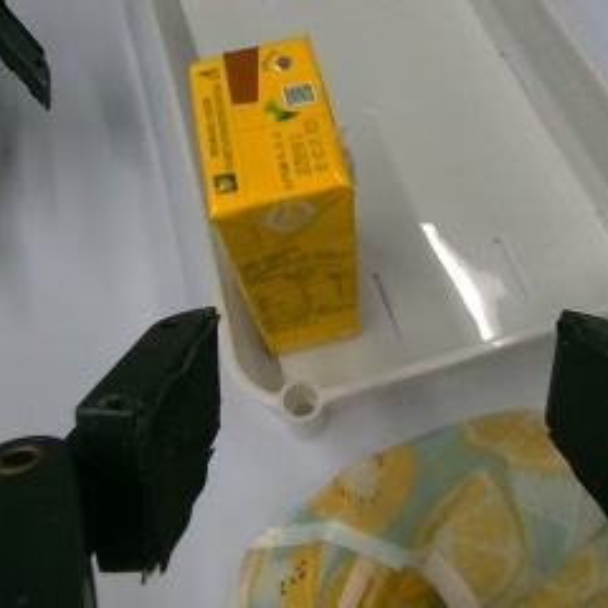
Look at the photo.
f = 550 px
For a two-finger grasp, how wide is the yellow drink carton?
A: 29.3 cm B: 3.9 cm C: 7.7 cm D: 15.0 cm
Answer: B
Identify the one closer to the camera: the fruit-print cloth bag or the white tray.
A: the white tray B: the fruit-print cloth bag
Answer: B
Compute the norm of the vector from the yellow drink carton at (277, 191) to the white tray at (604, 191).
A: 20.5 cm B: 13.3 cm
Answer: A
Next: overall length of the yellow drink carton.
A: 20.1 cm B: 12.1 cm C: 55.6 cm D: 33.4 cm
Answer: B
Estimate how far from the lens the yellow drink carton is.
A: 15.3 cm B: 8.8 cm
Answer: A
